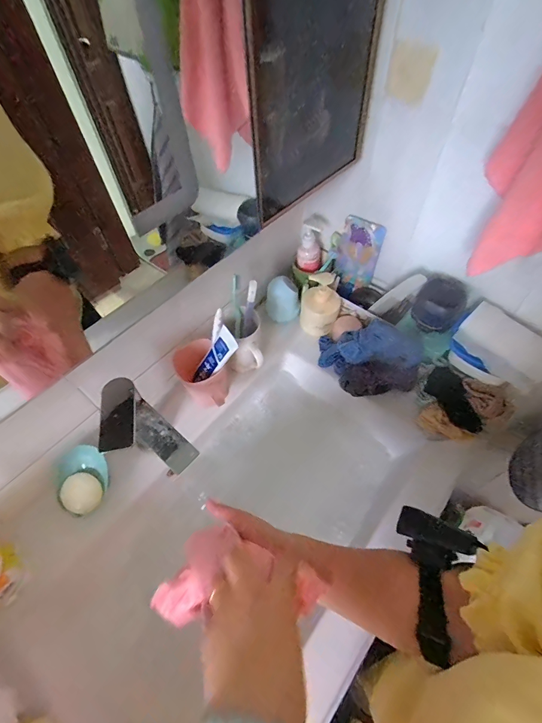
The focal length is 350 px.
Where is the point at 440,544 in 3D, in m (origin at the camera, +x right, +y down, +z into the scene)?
(0.164, 0.178, 0.337)

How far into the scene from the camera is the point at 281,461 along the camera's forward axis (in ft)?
2.234

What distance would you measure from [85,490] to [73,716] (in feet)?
0.883

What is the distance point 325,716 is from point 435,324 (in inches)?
21.70

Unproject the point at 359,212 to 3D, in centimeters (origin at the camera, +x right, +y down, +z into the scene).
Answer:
(17.6, -29.7, 69.4)

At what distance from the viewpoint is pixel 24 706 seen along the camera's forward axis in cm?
43.1

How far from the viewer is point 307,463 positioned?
2.231ft

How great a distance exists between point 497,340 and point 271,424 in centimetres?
42.1

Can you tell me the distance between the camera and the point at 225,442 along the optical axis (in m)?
0.671

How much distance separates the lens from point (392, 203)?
0.634 metres

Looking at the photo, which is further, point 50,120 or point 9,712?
point 50,120

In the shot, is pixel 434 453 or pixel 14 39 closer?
pixel 434 453

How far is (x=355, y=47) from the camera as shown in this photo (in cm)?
44.4

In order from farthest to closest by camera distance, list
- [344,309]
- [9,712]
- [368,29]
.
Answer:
[344,309] > [368,29] > [9,712]

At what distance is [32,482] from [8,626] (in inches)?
7.07

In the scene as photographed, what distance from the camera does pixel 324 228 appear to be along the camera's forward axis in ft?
2.344

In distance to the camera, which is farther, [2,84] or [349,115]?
[2,84]

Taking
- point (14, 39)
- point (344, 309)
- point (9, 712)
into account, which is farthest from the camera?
point (14, 39)

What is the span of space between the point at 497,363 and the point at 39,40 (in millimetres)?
1896

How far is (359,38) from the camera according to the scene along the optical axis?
43.6cm

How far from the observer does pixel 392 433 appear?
644 mm

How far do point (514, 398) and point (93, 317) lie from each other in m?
0.966

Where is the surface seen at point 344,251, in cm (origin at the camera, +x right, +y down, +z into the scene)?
(14.7, -22.1, 69.7)
